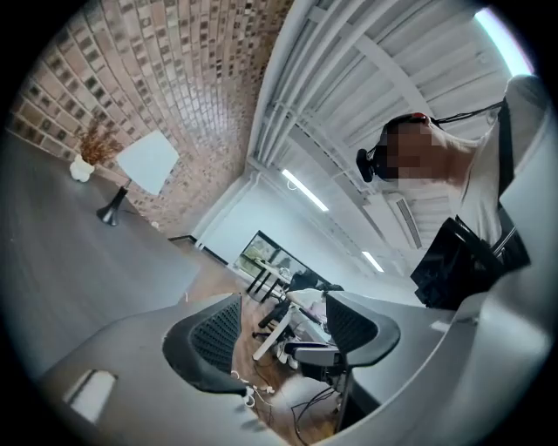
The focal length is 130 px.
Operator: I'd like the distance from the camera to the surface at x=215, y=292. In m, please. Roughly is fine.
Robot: 1.8
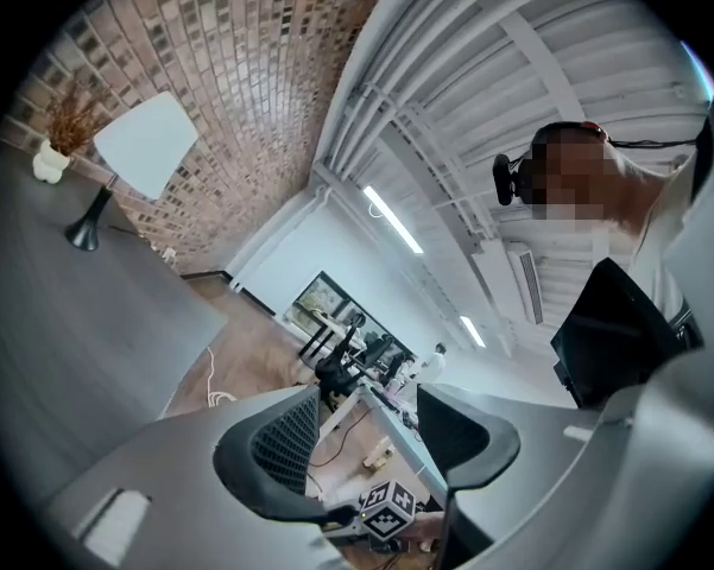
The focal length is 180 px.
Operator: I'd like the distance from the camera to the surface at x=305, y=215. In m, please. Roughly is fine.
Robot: 3.1
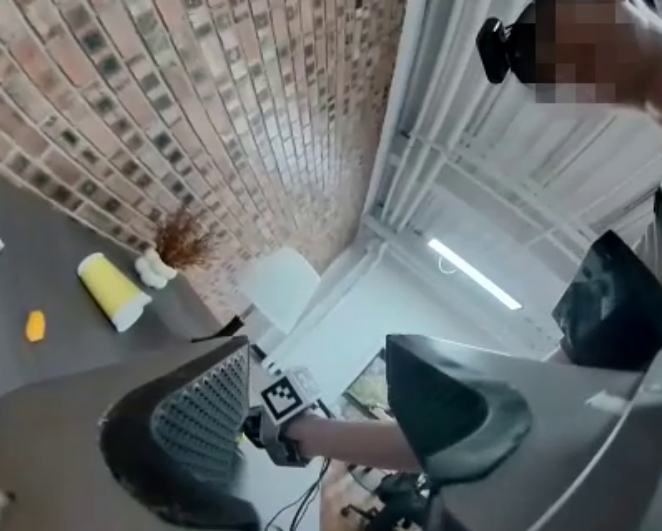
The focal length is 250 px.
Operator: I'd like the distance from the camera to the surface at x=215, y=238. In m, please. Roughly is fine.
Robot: 1.1
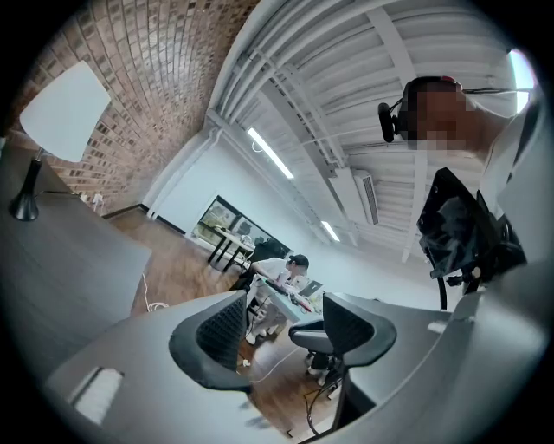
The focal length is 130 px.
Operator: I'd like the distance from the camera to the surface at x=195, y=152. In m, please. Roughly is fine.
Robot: 2.4
